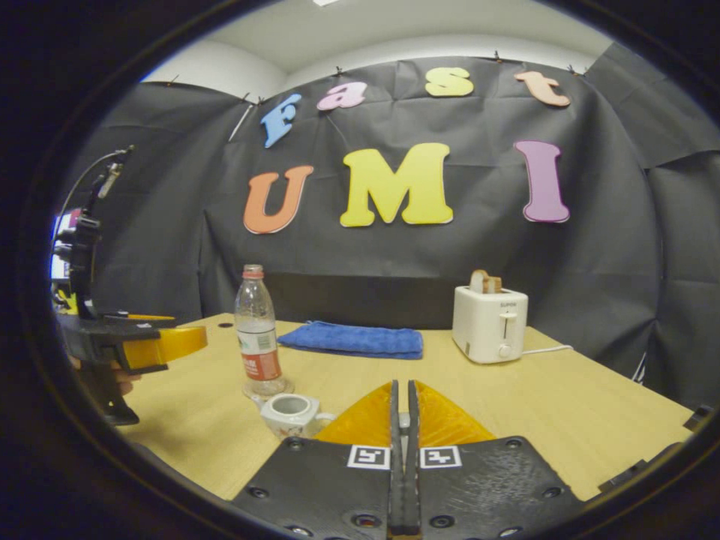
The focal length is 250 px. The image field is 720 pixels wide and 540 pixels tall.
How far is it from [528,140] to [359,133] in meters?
0.61

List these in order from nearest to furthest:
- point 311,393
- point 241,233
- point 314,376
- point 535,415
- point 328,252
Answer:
point 535,415, point 311,393, point 314,376, point 328,252, point 241,233

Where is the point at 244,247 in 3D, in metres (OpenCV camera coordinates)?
(-0.493, -0.109, 0.929)

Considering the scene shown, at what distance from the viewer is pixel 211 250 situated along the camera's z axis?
3.222ft

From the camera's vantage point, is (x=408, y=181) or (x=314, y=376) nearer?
(x=314, y=376)

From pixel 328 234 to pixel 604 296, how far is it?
0.93 meters

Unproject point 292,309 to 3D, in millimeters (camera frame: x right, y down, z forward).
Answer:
(-246, 157, 835)

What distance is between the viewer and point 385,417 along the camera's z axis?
0.09 metres

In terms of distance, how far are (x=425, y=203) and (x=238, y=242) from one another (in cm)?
77.1

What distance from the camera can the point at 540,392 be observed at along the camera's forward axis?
26.0cm

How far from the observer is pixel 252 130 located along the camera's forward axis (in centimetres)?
103.1

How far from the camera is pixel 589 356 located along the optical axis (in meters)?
0.44

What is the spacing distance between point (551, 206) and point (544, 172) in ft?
0.41

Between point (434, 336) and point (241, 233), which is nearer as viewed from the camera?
point (434, 336)

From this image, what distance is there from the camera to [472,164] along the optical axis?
0.61 m

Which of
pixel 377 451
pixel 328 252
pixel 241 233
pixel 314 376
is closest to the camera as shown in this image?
pixel 377 451

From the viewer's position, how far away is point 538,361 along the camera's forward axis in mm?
375

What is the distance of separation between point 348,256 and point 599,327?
85.9cm

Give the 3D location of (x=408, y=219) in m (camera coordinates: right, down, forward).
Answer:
(0.142, -0.174, 0.699)

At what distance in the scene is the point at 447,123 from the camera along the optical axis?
0.66 m

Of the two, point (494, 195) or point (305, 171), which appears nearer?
point (494, 195)

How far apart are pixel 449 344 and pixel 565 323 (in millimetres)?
377

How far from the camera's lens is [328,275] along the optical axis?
0.78 meters
